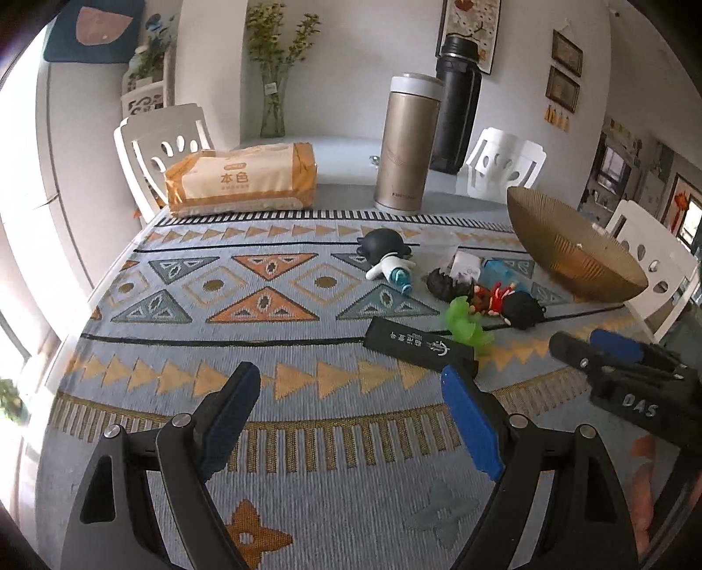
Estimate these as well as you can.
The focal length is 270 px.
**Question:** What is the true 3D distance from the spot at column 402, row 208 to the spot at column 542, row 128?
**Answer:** 129.5 cm

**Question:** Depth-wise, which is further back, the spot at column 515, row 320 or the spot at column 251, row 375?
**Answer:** the spot at column 515, row 320

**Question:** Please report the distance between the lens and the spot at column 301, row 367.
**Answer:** 16.7 cm

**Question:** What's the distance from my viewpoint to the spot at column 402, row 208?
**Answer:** 35.1 cm

